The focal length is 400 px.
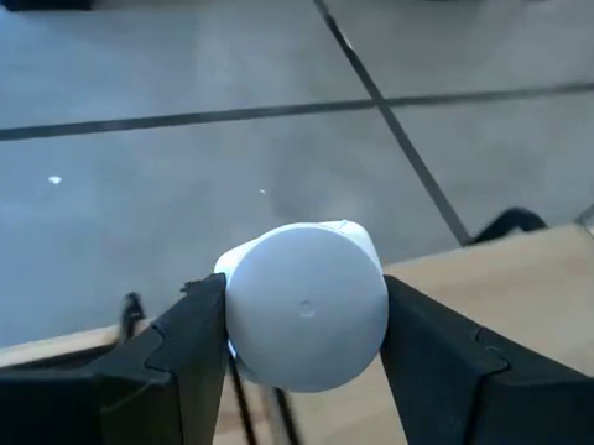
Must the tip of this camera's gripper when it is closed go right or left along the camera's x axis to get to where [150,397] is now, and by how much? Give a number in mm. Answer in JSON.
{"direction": "left", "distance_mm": 21}

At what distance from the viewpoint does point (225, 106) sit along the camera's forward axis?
1904 mm

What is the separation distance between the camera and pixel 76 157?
1.59 meters

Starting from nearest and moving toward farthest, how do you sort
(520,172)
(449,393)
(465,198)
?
(449,393)
(465,198)
(520,172)

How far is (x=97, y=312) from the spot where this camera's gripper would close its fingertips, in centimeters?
135.1

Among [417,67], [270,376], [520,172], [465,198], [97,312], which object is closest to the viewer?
[270,376]

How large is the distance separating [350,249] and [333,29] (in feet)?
8.77

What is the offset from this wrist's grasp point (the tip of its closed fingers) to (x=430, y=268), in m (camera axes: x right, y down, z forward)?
(0.124, 0.025, 0.283)

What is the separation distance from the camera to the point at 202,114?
1.85m

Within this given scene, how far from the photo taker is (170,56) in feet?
6.73

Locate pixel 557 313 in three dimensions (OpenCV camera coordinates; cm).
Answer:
(24.5, 8.6, 39.0)

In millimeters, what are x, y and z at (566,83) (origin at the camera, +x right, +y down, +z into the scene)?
(1641, -852, 2542)

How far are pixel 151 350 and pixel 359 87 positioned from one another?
226.6 cm

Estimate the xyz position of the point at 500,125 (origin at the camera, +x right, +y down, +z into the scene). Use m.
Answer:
(1.069, -0.512, 2.176)

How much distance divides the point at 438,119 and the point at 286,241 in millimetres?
2211

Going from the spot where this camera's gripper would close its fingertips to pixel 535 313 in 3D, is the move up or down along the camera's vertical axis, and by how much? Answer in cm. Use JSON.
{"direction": "down", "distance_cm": 6.5}

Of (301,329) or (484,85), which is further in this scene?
(484,85)

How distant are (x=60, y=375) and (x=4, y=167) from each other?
1.87m

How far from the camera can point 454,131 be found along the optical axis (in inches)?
81.86

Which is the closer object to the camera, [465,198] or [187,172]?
[187,172]

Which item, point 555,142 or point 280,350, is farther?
point 555,142

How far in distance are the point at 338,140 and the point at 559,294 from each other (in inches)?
61.45

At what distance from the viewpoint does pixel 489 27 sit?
2.81 meters

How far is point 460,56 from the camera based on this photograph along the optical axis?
2528 millimetres

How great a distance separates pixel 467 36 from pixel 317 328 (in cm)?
308.5

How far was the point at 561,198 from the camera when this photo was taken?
6.321 feet

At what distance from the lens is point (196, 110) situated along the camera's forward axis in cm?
185.3
